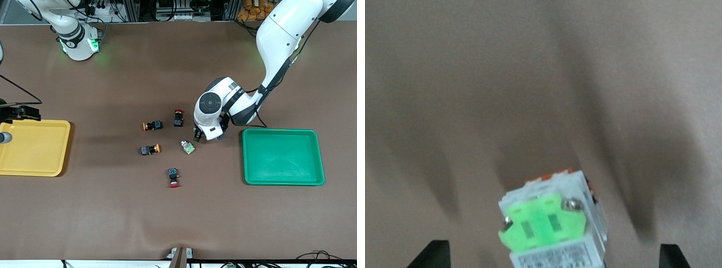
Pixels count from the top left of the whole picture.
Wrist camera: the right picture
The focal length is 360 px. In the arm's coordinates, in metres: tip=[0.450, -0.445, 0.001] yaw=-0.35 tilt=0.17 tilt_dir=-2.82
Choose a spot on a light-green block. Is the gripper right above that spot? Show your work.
Light-green block: pixel (547, 220)
Spot straight below the gripper: (555, 264)
Error right in the image ≈ 0.003 m
Error up in the image ≈ 0.034 m
Image right, in the arm's axes = (cos(yaw), sin(yaw)) = (cos(-0.35), sin(-0.35)) = (0.939, -0.343)
Image up, in the arm's axes = (-sin(yaw), cos(yaw)) = (0.343, 0.939)
Move = error right × image right + error up × image up = 0.003 × (0.939, -0.343) + 0.034 × (0.343, 0.939) = (0.014, 0.031) m
Target = tip + move = (0.450, -0.445) + (0.014, 0.031) = (0.464, -0.414) m
Length of the move = √(0.014² + 0.031²) = 0.034 m
Lined up (within 0.02 m)? 0.034 ≥ 0.02, so no
